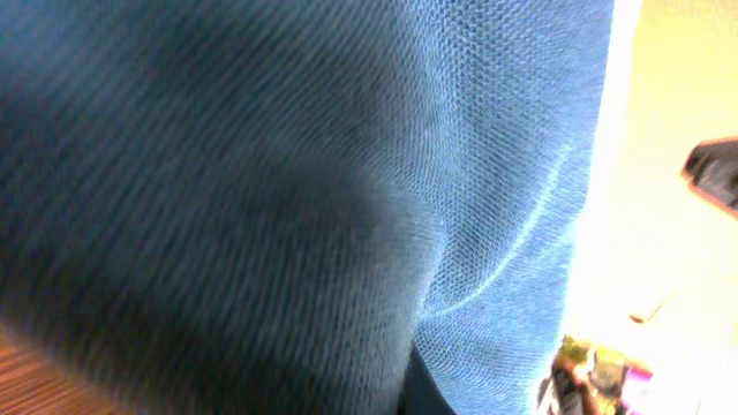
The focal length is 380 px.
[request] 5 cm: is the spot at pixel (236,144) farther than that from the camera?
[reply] Yes.
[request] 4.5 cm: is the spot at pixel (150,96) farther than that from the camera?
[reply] Yes.
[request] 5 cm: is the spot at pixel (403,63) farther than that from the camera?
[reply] Yes.
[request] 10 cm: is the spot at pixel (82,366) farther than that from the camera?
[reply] No.
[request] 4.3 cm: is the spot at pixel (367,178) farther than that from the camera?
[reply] Yes.
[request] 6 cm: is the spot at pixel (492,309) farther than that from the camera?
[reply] Yes.
